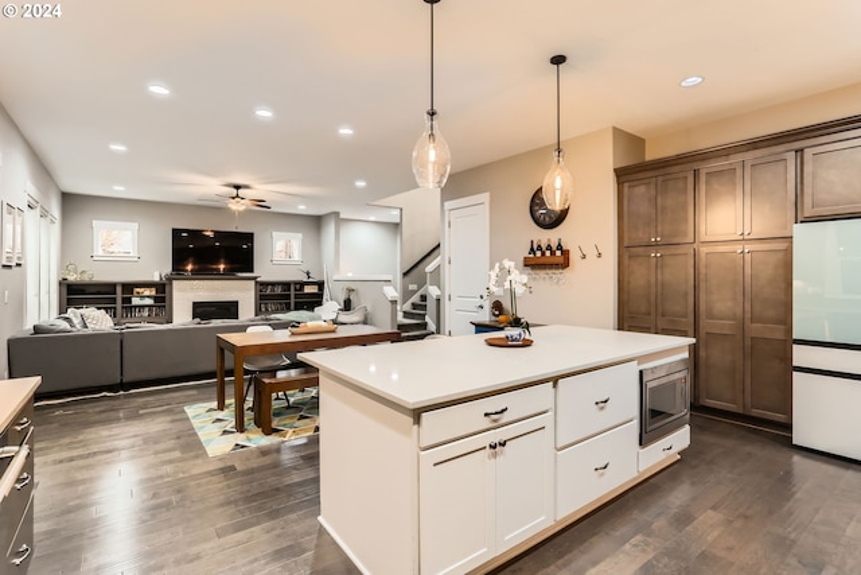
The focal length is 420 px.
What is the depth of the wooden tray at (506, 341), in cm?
261.5
